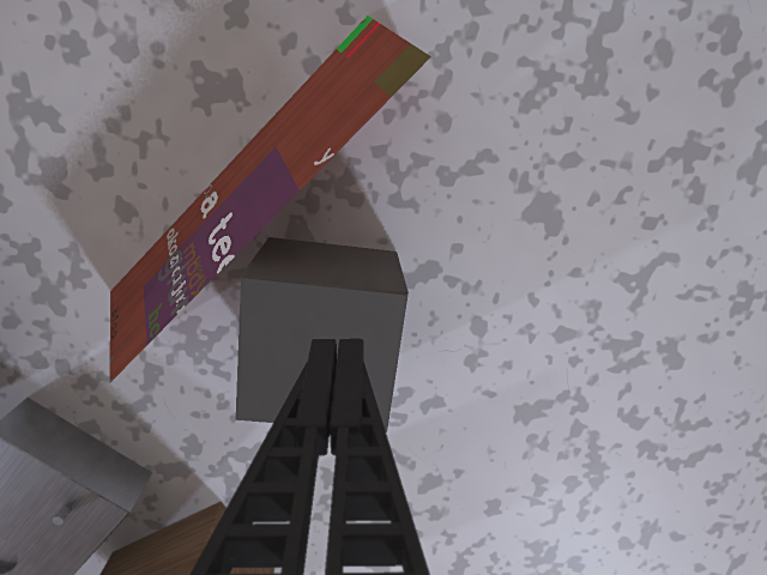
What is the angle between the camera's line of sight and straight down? around 19°
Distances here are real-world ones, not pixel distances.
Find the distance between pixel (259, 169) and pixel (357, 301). around 63mm
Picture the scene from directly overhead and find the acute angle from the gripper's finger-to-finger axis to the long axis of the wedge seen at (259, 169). around 44°
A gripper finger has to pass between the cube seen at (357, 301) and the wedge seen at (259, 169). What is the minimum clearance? around 5mm
